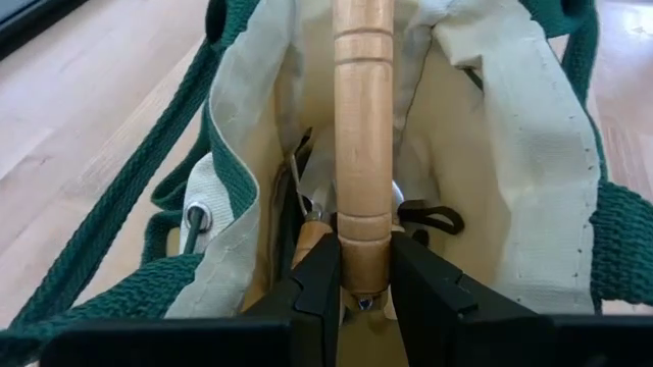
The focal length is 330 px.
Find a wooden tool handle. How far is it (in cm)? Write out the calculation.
Pixel: (354, 86)
Endpoints: (336, 147), (391, 147)
Size in pixels = 391 - 336 = 55 px
Real size ≈ 1.6 cm
Depth = focal length · real size / size in pixels = 330 · 1.6 / 55 = 9.6 cm
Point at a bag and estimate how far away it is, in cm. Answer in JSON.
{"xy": [520, 111], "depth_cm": 10.1}
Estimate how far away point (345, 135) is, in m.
0.095
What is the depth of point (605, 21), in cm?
35.4
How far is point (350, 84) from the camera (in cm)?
9.2
